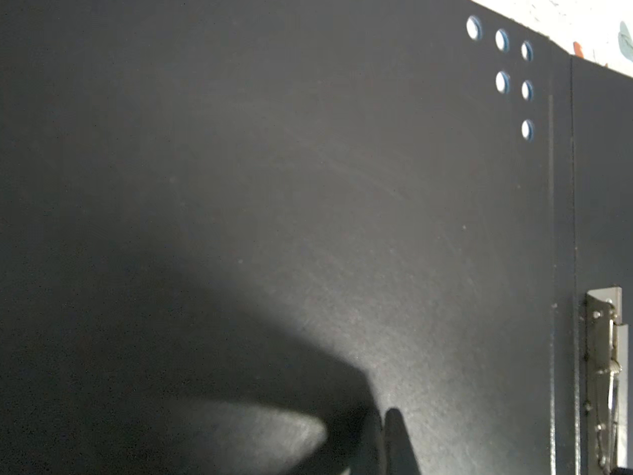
Is the spot at (130, 305) out past 0.04 meters from the camera? Answer: Yes.
depth of the spot at (592, 283) relative to the spot at (259, 401), how much more
(in meters) Answer: ~0.05 meters.
Where along the depth axis is the spot at (562, 230), counting from the camera, in meters? Answer: ~0.13 meters.
